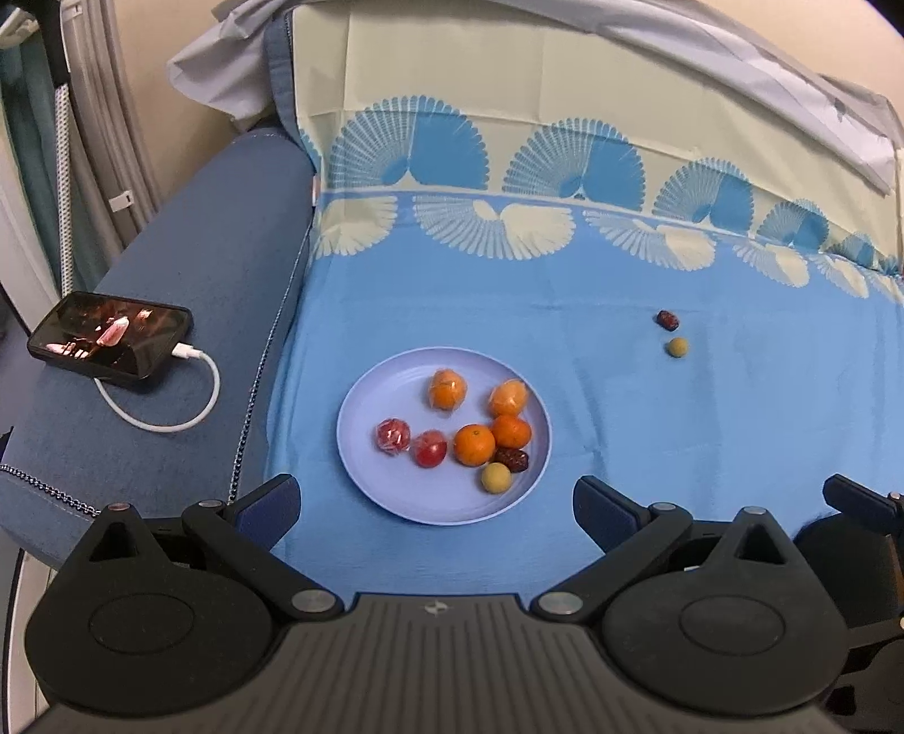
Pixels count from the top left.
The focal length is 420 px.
Q: Suppose two grippers wait at opposite side edges of the image. Which one, right or left, has the longer reach to the phone?
A: right
Q: If this image were projected onto a thin translucent screen, which side of the small yellow fruit at (497, 477) would the phone seem to be on, left or right, to someone standing beside the projector?
A: left
